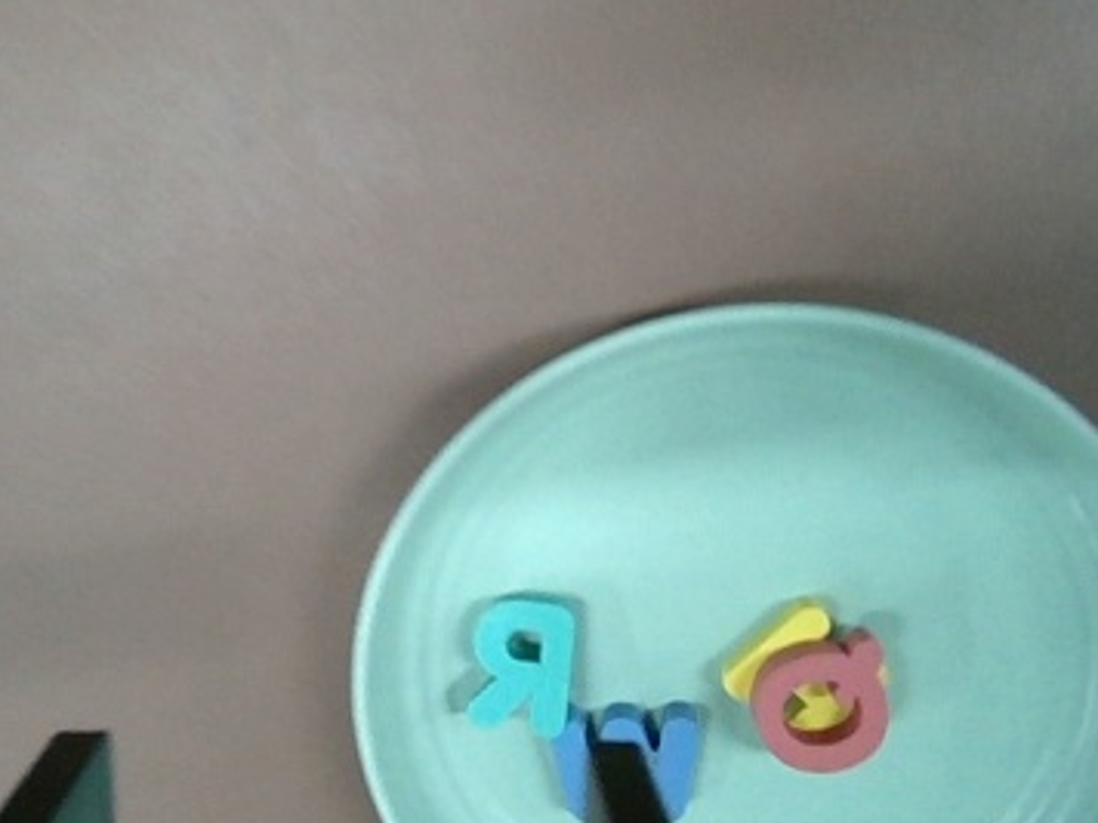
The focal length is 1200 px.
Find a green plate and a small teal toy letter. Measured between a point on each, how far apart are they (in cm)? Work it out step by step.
Green plate: at (704, 470), depth ≈ 30.0 cm
Small teal toy letter: at (525, 633), depth ≈ 31.7 cm
Gap in the image plane ≈ 6.2 cm
Depth gap = 31.7 - 30.0 = 1.7 cm
Total distance = √(gap in the image plane² + depth gap²) = √(6.2² + 1.7²) = 6.4 cm
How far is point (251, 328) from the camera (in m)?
0.312
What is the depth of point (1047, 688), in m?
0.296
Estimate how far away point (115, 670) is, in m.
0.340
